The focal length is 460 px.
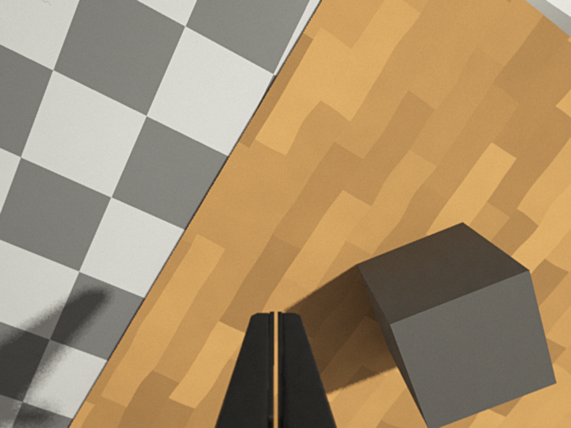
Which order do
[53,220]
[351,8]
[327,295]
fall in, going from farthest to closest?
[327,295] > [53,220] > [351,8]

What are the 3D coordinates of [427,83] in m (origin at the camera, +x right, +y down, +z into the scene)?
(0.066, -0.061, 0.214)

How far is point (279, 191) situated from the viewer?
0.22 m

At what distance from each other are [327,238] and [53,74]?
14.7 cm

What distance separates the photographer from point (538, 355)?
0.638 ft

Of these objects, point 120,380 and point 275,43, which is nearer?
point 275,43

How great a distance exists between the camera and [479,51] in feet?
0.69

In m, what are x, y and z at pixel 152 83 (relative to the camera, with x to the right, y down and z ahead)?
(-0.059, -0.058, 0.206)

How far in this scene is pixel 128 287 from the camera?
0.24m

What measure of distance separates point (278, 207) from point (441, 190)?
0.269 ft

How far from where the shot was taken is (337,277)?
241 millimetres

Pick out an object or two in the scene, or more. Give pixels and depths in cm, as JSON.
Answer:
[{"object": "block", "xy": [458, 323], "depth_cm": 18.6}]

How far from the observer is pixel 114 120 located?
210 millimetres

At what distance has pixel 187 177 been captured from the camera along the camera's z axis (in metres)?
0.22

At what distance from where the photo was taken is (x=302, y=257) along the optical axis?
23.6 centimetres

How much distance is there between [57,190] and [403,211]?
0.17 m

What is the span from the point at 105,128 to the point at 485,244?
7.15 inches

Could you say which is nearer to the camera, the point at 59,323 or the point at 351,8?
the point at 351,8
